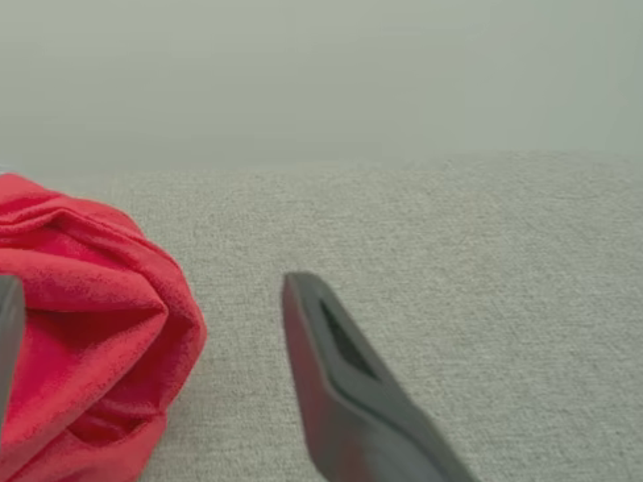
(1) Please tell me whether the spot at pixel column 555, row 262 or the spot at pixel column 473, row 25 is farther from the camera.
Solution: The spot at pixel column 473, row 25
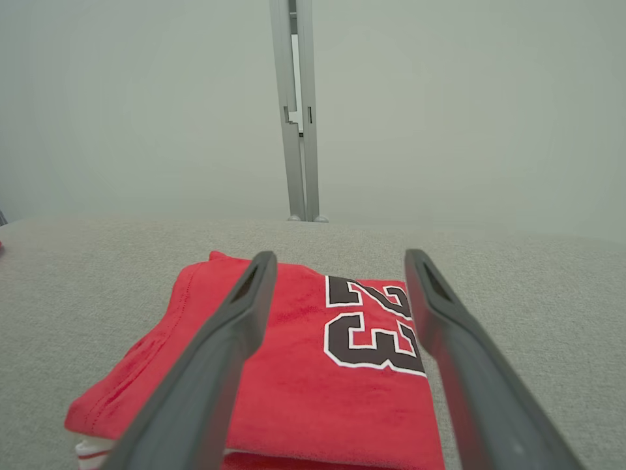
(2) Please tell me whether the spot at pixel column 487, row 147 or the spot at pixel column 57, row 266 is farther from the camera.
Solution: The spot at pixel column 487, row 147
